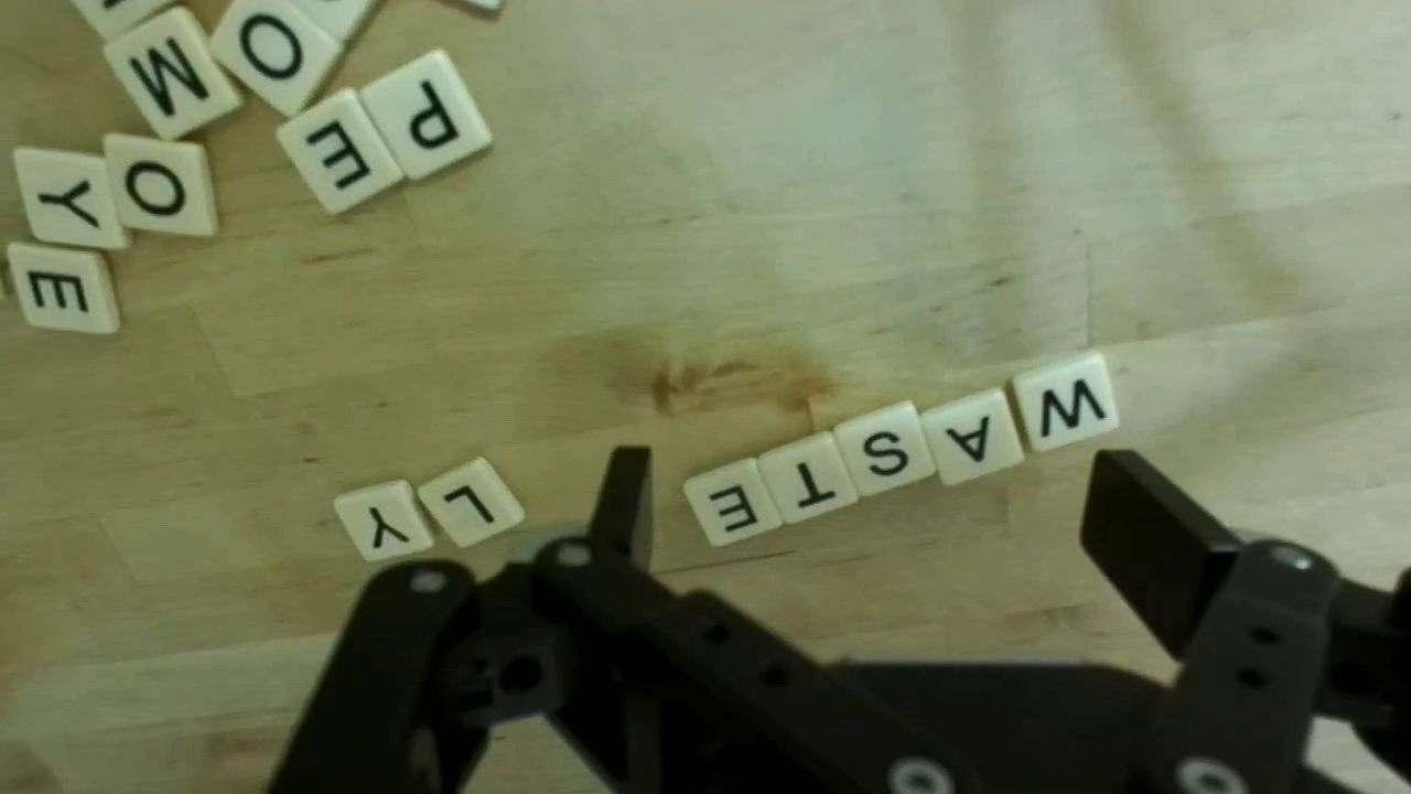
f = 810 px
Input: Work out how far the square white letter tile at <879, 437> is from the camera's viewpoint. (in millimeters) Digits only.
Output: 182
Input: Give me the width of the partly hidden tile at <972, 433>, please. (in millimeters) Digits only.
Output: 19
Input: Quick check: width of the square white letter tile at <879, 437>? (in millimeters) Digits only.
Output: 18
